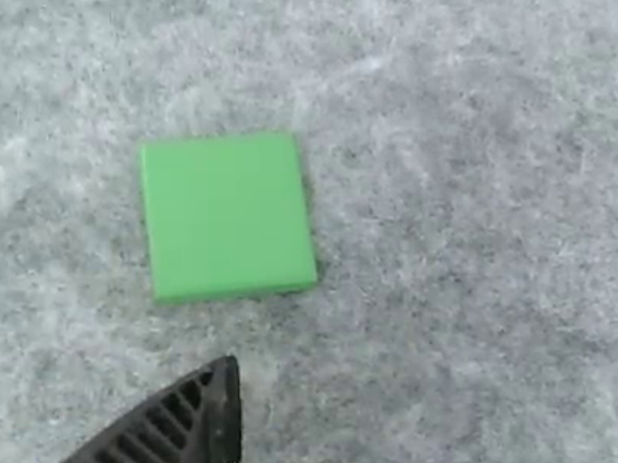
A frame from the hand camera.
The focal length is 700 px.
Prompt: I want to know how far the green square at (x=227, y=216) is from the camera.
A) 14.0 inches
B) 9.3 inches
C) 6.1 inches
Response: C

Prompt: How far off is the green square at (x=227, y=216) from the point at (x=581, y=6)?
A) 23.0 inches
B) 10.5 inches
C) 4.8 inches
Response: C

Prompt: what is distance of the point at (x=280, y=167) to the camera
A) 6.4 inches
B) 11.4 inches
Response: A

